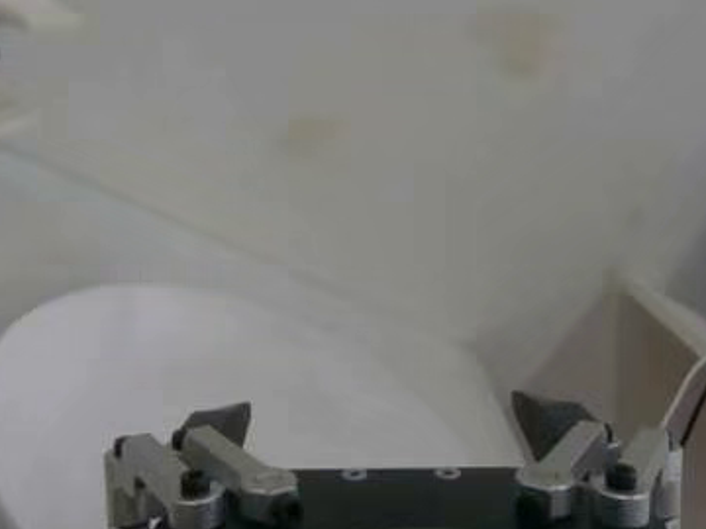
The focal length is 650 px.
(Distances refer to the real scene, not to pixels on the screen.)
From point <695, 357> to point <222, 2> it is 0.652 metres.
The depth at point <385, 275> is 0.711 metres.
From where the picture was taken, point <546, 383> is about 0.765 metres away.
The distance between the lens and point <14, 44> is 0.620 metres.
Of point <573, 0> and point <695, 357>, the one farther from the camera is point <695, 357>.
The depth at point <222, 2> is 0.625 metres.
